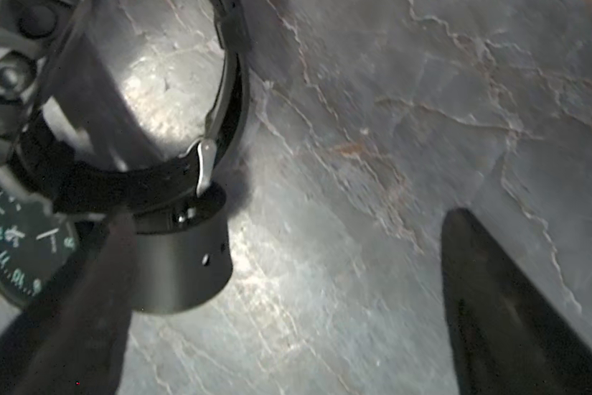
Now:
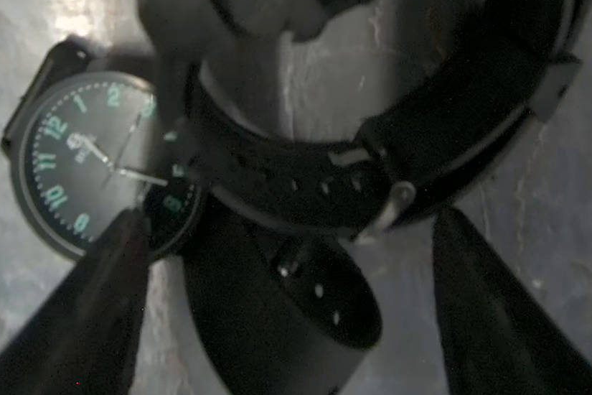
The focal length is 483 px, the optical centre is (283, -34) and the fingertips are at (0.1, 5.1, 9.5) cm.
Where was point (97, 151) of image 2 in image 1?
[20, 234]
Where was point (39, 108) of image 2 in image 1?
out of view
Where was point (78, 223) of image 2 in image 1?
[35, 286]
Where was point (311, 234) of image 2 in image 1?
[183, 195]
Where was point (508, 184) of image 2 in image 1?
[299, 82]
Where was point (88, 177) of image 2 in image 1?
[25, 252]
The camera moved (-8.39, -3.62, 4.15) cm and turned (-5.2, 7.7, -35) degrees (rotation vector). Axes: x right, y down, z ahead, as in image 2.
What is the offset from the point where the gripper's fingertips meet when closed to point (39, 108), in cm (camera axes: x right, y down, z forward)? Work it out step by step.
Same point in image 1: out of view, so can't triangulate
Depth by eye ≈ 9.3 cm
Right of the camera = (x - centre x) · depth / focal length = (39 - 283) · 9.3 / 483 = -4.7 cm
Down from the camera = (y - centre y) · depth / focal length = (108 - (-34)) · 9.3 / 483 = 2.7 cm
From the fingertips = (right, down, depth) - fingertips = (-4.7, 2.7, 9.3) - (0.1, 5.1, 9.5) = (-4.8, -2.4, -0.2) cm
If I closed now, would that point be between the fingertips? no
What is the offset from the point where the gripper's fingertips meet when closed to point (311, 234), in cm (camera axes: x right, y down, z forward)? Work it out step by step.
Same point in image 1: (183, 195)
Lens distortion: small
With the camera's turn undone = (183, 195) rotated by (5.2, -7.7, 35) degrees = (16, 38)
Shift in x = 16 - 311 = -295 px
Pixels from centre = 16 - 283 = -267 px
Depth = (focal length · move right - pixels from centre · move ahead) / shift = (483 · (-8.39) - (-267) · 4.15) / (-295) = (-4052.37 - (-1108.05)) / (-295) = -2944.32 / (-295) = 10.0 cm
Right of the camera ≈ 0.6 cm
Down from the camera ≈ 5.2 cm
From the fingertips = (right, down, depth) - fingertips = (0.6, 5.2, 10.0) - (0.1, 5.1, 9.5) = (0.5, 0.1, 0.5) cm
If I closed now, would that point be between the fingertips? yes
